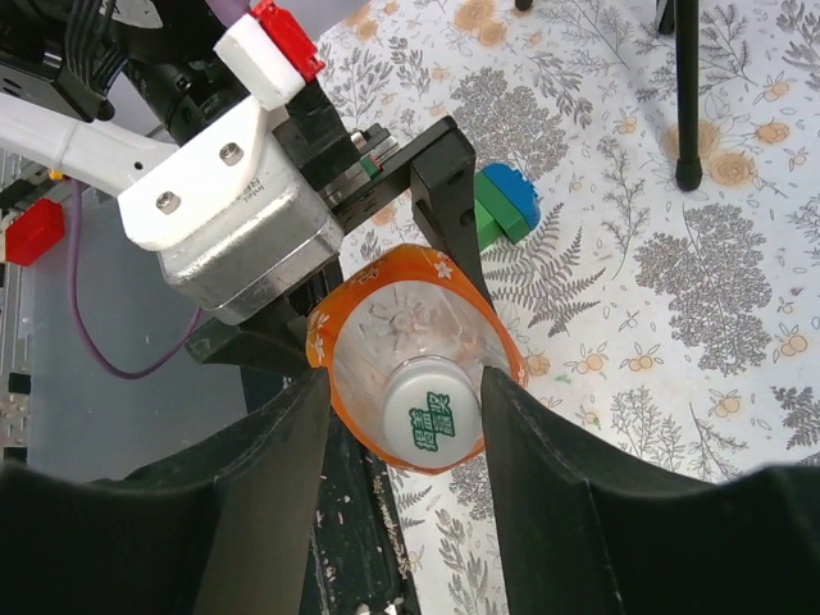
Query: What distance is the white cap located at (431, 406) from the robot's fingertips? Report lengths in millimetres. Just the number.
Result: 11
